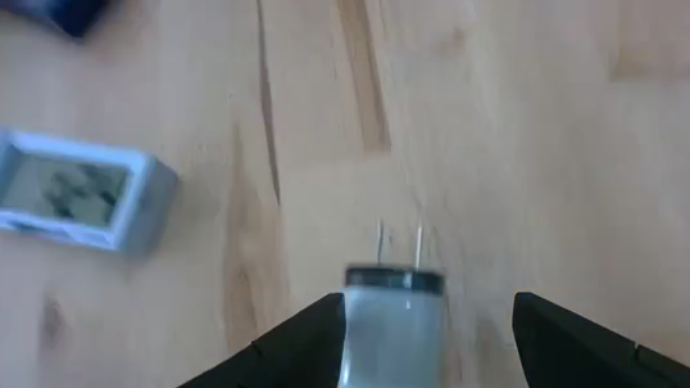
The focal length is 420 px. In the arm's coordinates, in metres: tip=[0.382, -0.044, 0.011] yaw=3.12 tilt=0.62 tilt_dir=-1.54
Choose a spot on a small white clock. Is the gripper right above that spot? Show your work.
Small white clock: at (78, 193)
Where the gripper would land: (432, 309)
Gap right in the picture ≈ -0.118 m
Gap up in the picture ≈ 0.040 m
Picture right, in the arm's axes = (cos(yaw), sin(yaw)) = (cos(3.12), sin(3.12)) = (-1.000, 0.022)
Picture up, in the arm's axes = (-sin(yaw), cos(yaw)) = (-0.022, -1.000)
Move = gap right × picture right + gap up × picture up = -0.118 × (-1.000, 0.022) + 0.040 × (-0.022, -1.000) = (0.117, -0.043) m
Target = tip + move = (0.382, -0.044) + (0.117, -0.043) = (0.499, -0.087) m
Length of the move = √(0.117² + (-0.043)²) = 0.125 m
Lined up (within 0.02 m)? 0.125 ≥ 0.02, so no
